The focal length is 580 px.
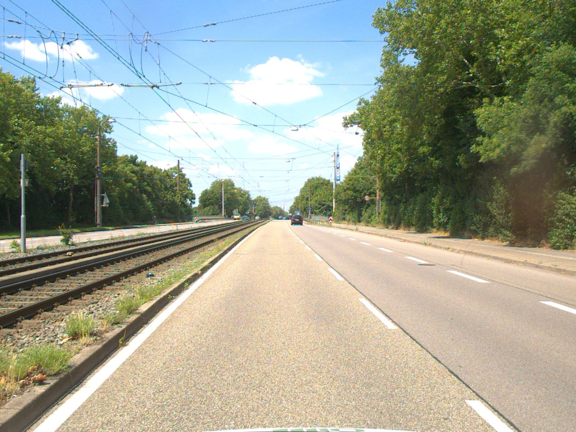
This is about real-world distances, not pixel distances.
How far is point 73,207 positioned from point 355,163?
123 feet

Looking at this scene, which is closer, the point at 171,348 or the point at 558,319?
the point at 171,348

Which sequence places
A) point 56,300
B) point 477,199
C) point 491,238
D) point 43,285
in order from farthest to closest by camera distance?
1. point 477,199
2. point 491,238
3. point 43,285
4. point 56,300

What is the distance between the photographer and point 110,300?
9.42 meters

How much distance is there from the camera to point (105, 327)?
696cm

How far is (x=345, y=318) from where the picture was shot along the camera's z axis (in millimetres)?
8650

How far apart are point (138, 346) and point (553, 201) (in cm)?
2262

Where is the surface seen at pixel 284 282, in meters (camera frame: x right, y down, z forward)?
(-0.09, 1.44, 13.29)

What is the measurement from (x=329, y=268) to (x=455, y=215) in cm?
2438

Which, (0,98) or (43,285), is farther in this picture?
(0,98)

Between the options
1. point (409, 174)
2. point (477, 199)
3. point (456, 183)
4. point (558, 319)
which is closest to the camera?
point (558, 319)

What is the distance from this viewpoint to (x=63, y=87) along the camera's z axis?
64.8 feet

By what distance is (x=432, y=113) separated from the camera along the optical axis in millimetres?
36483

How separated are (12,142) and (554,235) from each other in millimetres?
48447

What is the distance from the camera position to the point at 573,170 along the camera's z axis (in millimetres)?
24100

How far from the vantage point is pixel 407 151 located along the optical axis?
43641mm

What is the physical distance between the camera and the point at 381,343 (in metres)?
6.97

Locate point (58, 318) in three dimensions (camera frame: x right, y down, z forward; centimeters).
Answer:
(-334, 143, 849)

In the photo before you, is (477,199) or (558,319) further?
(477,199)

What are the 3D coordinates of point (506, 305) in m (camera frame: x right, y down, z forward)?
(3.88, 1.52, 10.33)

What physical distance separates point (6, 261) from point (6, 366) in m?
15.8

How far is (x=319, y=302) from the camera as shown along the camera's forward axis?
33.5 feet

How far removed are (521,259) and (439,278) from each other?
7.19 m
